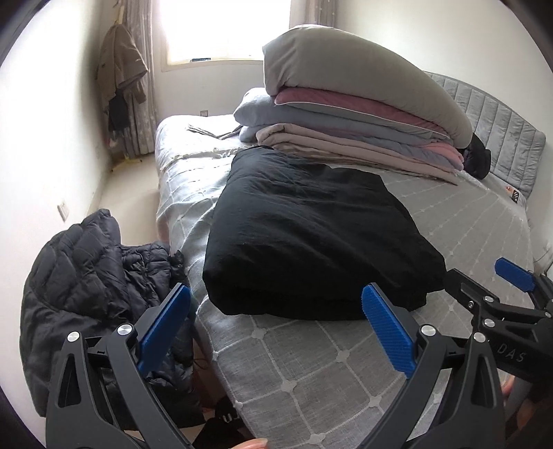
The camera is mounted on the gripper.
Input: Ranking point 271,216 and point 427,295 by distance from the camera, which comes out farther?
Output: point 427,295
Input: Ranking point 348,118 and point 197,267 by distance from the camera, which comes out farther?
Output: point 348,118
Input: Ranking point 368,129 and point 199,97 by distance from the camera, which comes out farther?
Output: point 199,97
